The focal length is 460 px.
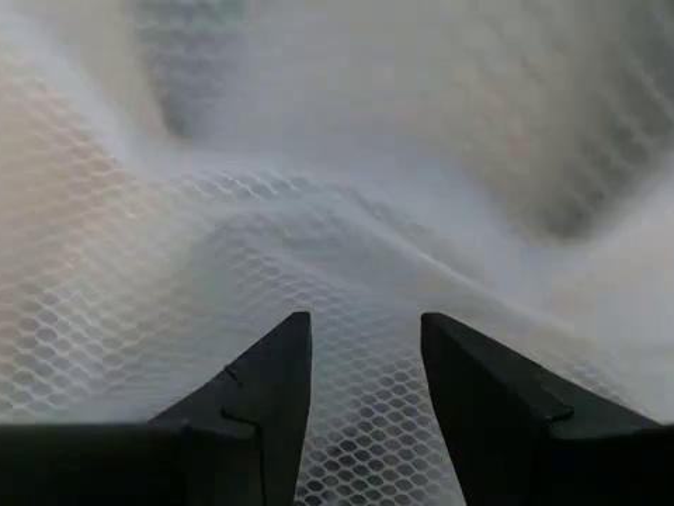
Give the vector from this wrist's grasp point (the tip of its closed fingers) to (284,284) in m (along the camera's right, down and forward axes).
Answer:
(-0.025, -0.010, 0.030)

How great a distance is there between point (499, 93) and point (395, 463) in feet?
0.380

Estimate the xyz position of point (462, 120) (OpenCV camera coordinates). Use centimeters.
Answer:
(4.0, -4.3, 14.7)

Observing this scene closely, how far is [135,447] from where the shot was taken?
0.034 m

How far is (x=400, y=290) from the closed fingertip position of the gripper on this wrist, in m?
0.031

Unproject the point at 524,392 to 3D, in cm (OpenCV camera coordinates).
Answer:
(2.7, 2.0, 6.7)

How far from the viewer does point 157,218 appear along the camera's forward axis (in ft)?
0.448

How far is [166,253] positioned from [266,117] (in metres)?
0.055

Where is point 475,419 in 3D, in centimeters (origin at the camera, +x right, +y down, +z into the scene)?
(2.4, 2.9, 7.9)

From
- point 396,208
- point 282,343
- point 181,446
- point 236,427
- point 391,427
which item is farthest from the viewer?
point 396,208

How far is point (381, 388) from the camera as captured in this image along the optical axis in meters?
0.125

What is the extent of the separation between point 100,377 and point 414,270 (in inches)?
3.81

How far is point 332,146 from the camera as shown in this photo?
0.496 feet

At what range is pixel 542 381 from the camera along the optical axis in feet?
0.231

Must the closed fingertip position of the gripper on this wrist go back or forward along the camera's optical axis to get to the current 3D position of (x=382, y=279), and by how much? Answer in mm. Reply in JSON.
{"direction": "forward", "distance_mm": 29}

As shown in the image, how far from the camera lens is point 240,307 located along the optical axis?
139mm

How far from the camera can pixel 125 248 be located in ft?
0.444

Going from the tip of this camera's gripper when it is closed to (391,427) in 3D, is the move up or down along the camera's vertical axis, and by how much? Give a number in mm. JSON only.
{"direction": "down", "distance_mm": 27}

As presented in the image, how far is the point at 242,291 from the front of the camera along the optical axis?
13.9cm

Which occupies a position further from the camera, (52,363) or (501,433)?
(52,363)

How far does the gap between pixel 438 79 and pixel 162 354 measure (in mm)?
121

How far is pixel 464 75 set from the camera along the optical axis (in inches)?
5.74

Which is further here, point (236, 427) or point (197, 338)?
point (197, 338)

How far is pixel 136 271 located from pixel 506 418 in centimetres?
10.9

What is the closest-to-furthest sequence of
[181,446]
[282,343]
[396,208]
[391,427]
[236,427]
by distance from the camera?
[181,446] → [236,427] → [282,343] → [391,427] → [396,208]

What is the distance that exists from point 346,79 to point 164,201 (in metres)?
0.069
